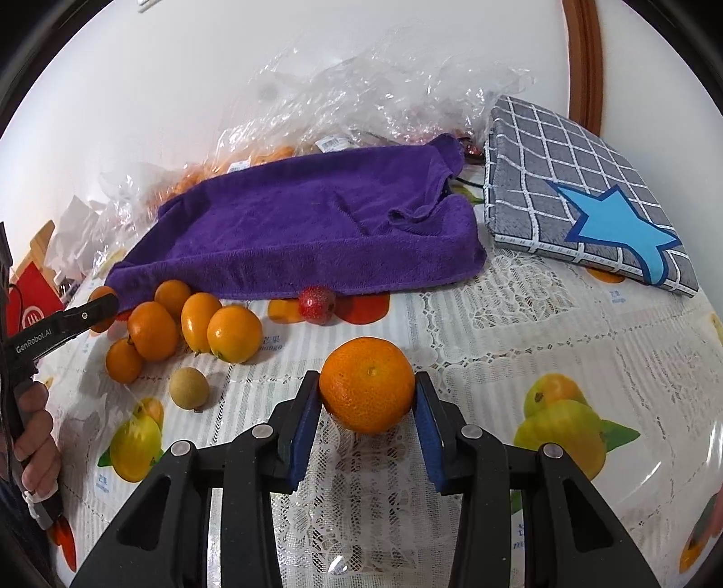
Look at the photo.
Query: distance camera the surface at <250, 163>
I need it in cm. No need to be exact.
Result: 35 centimeters.
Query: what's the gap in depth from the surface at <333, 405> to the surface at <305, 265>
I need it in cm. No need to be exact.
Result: 7 centimeters.
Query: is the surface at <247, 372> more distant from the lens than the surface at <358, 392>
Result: Yes.
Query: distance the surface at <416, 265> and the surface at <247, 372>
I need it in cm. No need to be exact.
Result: 12 centimeters.
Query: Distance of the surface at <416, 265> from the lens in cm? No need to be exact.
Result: 16 centimeters.
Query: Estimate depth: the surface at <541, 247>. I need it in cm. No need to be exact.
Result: 17 centimeters.
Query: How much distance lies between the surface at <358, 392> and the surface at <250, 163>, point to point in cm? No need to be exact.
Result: 40 centimeters.
